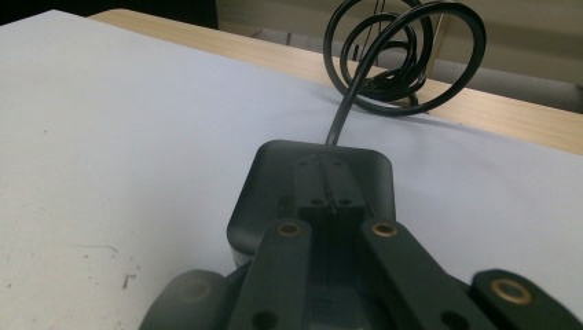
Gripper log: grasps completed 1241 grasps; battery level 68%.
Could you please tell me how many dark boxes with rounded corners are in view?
There is one dark box with rounded corners.

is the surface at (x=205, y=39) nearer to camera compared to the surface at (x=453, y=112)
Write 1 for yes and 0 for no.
0

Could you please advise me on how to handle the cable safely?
Please move it gently, without pulling hard on it or bending it sharply.

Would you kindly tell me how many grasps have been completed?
The log shows that 1241 grasps have been completed.

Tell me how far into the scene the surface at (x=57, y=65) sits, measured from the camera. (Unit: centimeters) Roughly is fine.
33 cm

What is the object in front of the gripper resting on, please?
A white surface

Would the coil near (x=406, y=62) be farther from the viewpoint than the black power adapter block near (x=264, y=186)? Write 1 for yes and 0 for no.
1

